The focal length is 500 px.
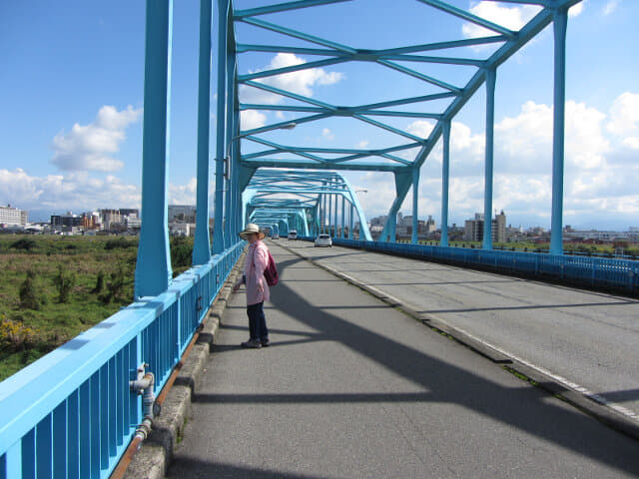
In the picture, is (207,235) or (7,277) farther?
(7,277)

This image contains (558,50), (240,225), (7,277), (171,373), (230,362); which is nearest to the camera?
(171,373)

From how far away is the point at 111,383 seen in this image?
8.75 ft

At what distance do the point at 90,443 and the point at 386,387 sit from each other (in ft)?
10.1

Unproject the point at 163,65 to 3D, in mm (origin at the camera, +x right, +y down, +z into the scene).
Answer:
(-1699, -1895, 5414)

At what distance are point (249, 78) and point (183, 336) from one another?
2517cm

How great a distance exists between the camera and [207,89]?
11688 mm

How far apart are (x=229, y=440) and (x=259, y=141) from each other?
3812 centimetres

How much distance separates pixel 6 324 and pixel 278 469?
1227 cm

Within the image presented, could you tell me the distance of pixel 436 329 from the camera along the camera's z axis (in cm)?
758

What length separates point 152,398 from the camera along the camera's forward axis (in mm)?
3248

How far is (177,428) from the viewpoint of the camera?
349 centimetres

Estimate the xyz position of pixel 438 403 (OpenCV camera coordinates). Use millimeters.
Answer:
(1042, 1434, 4348)

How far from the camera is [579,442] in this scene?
3.56 meters

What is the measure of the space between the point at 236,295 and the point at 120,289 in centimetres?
1075

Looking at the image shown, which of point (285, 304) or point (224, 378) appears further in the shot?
point (285, 304)

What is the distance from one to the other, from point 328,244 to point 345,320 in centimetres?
4262

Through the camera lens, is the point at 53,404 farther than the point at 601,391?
No

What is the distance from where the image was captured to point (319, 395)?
4496mm

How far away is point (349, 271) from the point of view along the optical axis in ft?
65.1

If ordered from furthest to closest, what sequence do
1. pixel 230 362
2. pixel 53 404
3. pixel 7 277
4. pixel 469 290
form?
1. pixel 7 277
2. pixel 469 290
3. pixel 230 362
4. pixel 53 404

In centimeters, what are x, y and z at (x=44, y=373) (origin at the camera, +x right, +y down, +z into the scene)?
(-107, 52, 194)

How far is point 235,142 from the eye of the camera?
3716 cm
